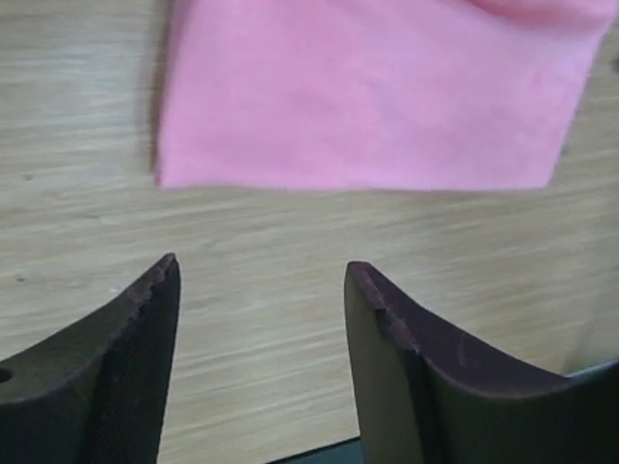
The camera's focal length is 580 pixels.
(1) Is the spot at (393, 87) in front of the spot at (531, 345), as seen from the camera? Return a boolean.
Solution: True
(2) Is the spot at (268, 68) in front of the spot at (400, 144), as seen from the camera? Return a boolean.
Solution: True
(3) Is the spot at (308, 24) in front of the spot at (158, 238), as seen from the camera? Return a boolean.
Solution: True
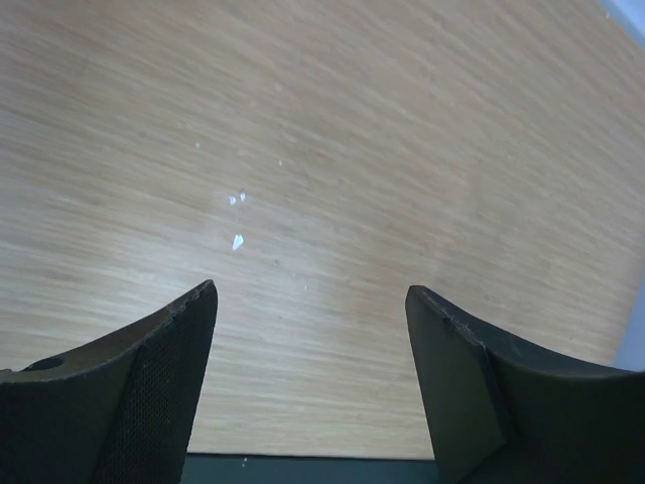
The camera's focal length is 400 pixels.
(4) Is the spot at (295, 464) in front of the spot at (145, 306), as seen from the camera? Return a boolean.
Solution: False
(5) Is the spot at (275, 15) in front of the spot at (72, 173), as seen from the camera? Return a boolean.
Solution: False
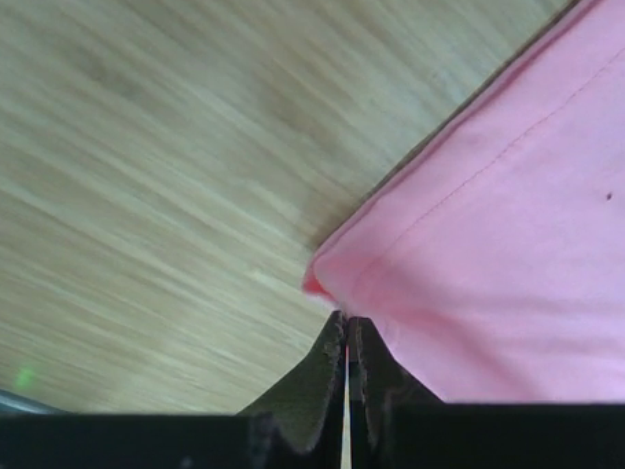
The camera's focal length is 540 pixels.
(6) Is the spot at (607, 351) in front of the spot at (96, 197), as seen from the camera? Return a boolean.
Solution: False
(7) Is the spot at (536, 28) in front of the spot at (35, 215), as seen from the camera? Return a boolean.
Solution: True
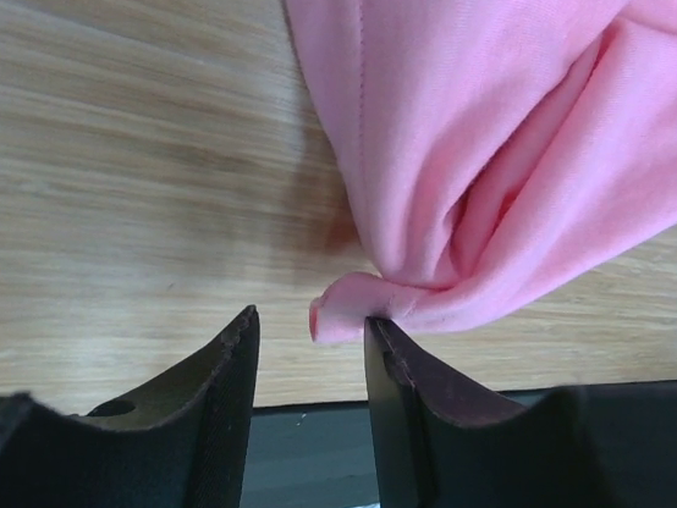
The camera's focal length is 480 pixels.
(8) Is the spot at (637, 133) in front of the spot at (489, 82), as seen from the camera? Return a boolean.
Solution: False
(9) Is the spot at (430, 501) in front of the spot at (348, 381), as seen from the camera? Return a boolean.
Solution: True
